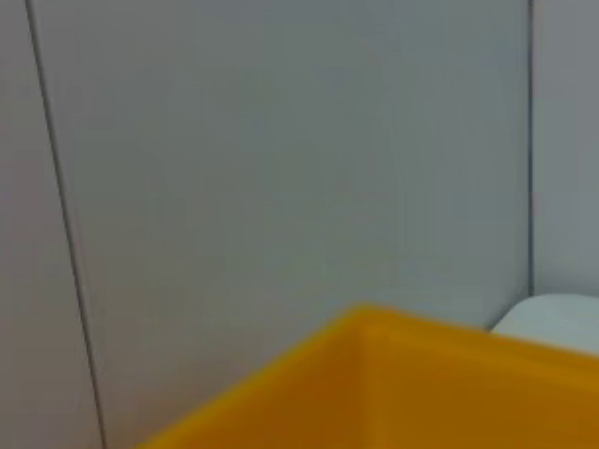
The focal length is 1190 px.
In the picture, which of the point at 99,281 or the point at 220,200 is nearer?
the point at 99,281

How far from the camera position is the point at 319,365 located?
42.6 cm

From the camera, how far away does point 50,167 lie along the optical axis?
14.57 inches

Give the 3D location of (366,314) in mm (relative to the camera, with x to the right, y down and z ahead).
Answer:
(25, 34, 451)

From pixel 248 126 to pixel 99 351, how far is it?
113 millimetres

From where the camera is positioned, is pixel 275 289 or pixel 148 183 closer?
pixel 148 183

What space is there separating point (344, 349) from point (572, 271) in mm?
357

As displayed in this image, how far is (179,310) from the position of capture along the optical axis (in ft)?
1.43

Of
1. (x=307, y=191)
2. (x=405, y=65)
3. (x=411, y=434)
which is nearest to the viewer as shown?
(x=411, y=434)

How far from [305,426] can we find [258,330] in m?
0.07

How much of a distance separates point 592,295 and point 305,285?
11.99 inches

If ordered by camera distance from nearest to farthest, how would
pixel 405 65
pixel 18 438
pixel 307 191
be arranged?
pixel 18 438
pixel 307 191
pixel 405 65

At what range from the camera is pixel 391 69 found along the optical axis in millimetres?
564

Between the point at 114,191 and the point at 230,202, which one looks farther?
the point at 230,202

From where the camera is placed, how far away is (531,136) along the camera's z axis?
2.433ft

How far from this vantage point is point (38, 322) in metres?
0.37

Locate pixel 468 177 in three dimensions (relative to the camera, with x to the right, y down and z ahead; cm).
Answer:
(9.3, -2.6, 66.4)

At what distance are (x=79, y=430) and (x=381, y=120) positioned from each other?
0.763 feet

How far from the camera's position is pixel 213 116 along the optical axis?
1.447 feet

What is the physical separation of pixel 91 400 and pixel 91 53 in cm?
11.5

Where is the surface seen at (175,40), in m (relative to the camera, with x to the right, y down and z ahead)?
(-0.043, -0.064, 0.418)

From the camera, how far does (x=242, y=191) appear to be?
1.520 feet

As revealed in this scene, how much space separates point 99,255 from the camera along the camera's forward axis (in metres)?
0.39
